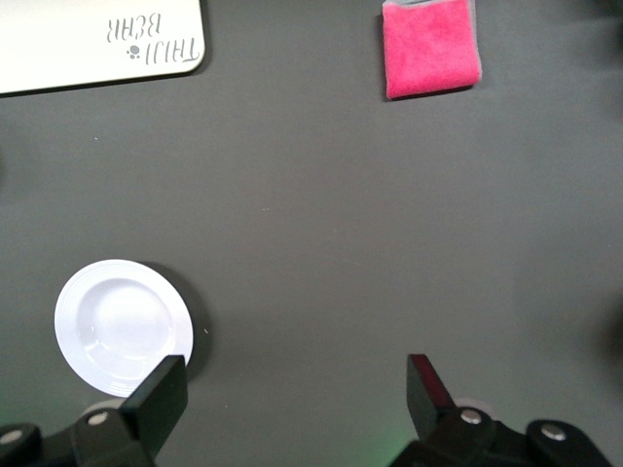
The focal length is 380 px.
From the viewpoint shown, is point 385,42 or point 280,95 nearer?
point 385,42

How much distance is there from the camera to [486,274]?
0.541 metres

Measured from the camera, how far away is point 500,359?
557mm

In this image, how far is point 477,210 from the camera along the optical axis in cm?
52.8

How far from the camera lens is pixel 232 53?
1.721ft

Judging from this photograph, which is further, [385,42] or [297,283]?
[297,283]

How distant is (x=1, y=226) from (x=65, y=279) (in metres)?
0.133

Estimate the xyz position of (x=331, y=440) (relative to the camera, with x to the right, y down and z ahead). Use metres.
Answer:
(0.027, 0.329, 0.599)

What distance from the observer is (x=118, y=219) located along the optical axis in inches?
22.73

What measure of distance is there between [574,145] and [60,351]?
844 millimetres

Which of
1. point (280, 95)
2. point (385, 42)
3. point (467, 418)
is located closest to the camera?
point (467, 418)

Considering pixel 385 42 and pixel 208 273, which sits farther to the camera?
pixel 208 273

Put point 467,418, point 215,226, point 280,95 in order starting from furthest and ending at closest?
point 215,226 → point 280,95 → point 467,418

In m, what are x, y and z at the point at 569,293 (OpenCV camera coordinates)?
(0.366, 0.084, 0.535)

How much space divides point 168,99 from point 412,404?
1.764ft

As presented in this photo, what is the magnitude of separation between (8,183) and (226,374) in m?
0.455

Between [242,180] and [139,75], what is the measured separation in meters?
0.209

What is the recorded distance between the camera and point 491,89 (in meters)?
0.502

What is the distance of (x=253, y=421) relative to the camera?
606mm

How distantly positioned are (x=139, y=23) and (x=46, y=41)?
0.471ft

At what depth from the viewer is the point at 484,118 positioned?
1.670ft

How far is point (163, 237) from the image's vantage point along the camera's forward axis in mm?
575

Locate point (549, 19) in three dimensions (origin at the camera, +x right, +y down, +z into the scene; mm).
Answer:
(305, -279, 484)
